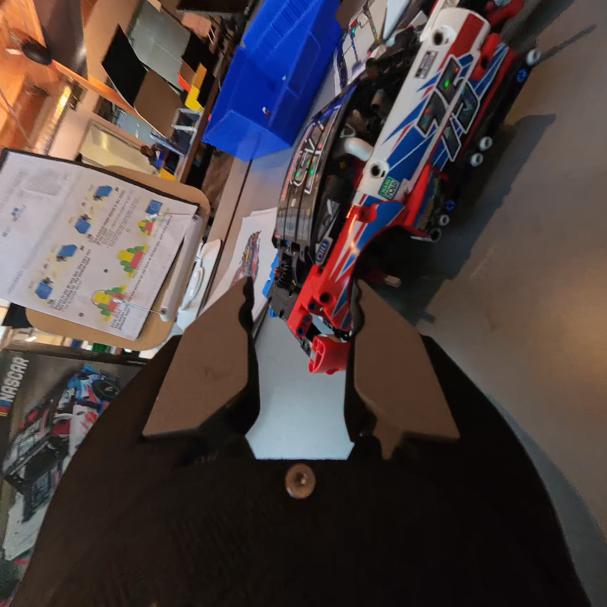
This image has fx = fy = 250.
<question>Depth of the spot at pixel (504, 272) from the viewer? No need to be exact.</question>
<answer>13 centimeters</answer>
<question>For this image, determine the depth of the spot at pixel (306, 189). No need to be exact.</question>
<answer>14 centimeters</answer>
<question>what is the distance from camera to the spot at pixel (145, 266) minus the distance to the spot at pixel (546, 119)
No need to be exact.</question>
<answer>34 centimeters</answer>
